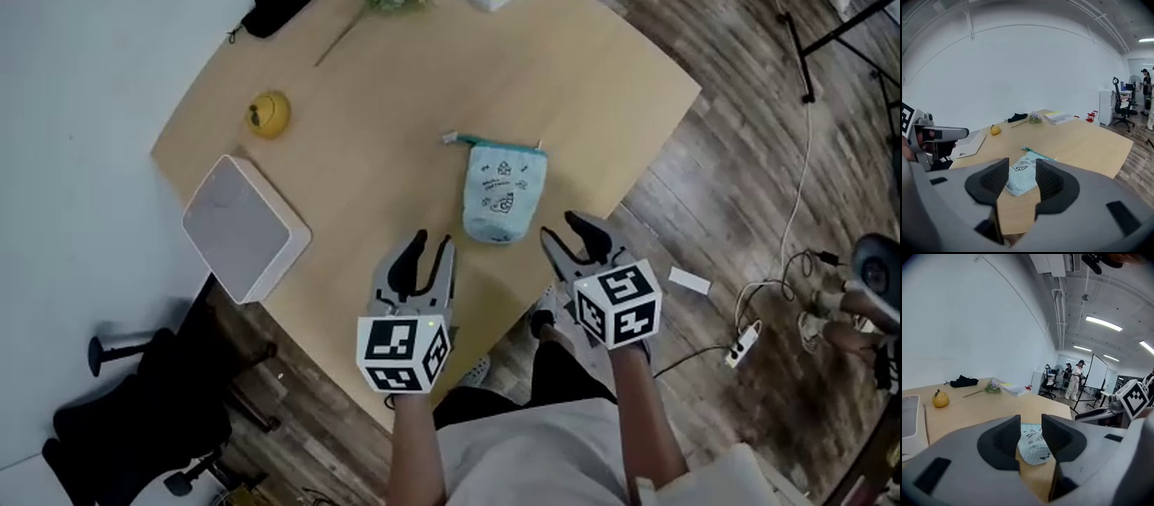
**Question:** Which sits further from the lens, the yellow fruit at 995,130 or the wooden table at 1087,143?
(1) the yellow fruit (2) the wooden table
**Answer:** 1

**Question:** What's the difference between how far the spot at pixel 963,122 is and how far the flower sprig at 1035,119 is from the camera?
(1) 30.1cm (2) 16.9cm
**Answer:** 2

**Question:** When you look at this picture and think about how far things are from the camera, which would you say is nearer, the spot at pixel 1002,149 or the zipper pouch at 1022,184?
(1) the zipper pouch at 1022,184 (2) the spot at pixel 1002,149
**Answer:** 1

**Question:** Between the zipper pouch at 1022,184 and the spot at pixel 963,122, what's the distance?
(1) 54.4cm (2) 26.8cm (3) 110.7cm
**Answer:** 3

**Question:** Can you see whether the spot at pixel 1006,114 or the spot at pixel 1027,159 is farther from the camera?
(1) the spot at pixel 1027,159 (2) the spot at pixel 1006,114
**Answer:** 2

